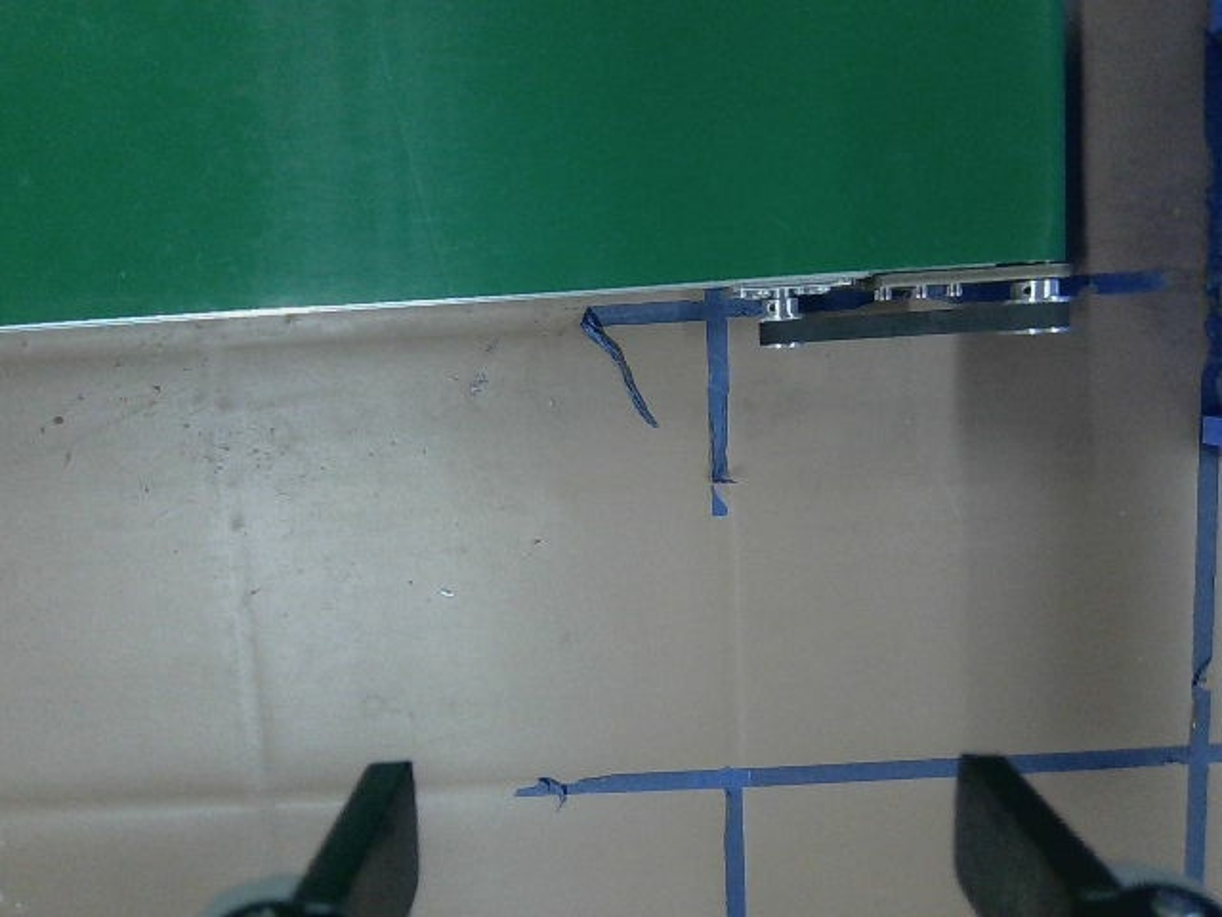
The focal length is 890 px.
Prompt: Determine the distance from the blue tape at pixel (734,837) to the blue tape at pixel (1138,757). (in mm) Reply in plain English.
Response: approx 211 mm

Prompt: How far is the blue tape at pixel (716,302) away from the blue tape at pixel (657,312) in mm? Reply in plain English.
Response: I'd say 29 mm.

